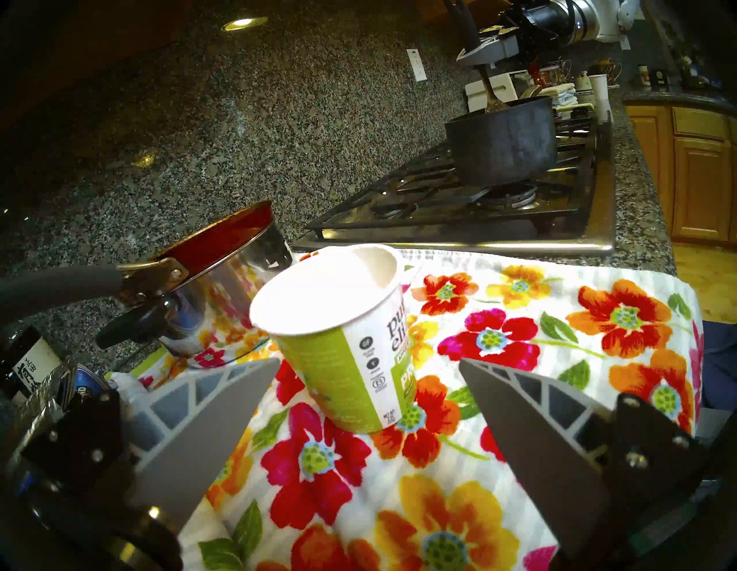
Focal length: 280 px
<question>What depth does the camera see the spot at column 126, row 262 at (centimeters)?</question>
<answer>40.4 cm</answer>
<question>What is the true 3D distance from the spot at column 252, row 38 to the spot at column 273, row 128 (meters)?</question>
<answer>0.201 m</answer>
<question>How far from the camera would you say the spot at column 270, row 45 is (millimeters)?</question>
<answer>520 mm</answer>
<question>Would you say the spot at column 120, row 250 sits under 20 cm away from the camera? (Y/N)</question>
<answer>N</answer>
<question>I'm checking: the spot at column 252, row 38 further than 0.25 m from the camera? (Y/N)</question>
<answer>Y</answer>
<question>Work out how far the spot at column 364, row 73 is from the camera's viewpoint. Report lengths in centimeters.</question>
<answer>71.4 cm</answer>
